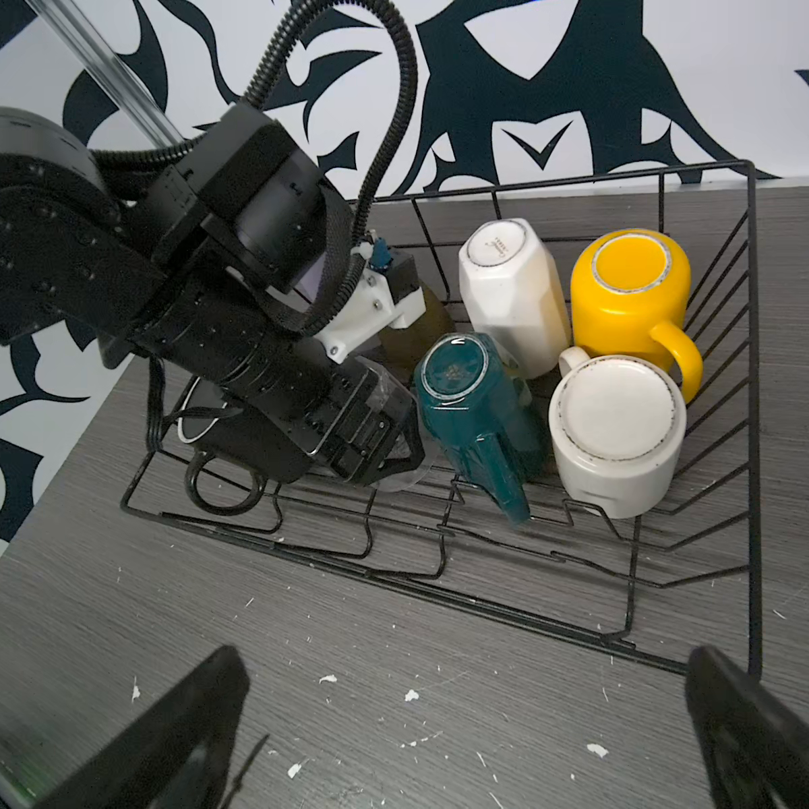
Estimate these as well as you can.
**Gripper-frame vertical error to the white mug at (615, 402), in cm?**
Down 3.8 cm

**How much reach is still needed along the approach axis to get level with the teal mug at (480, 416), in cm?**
19.6 cm

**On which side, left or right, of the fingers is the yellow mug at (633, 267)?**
Right

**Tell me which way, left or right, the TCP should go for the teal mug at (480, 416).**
Right

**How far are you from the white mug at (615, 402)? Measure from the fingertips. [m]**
0.219 m

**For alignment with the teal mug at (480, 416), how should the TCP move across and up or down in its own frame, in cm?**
Right 1.2 cm; down 4.8 cm

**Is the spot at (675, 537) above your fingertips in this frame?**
Yes

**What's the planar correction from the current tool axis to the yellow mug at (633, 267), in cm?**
Right 11.7 cm; up 2.9 cm

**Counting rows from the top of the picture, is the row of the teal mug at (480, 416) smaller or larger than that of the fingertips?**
Smaller

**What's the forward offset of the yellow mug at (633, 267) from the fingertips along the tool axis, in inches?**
9.9 in

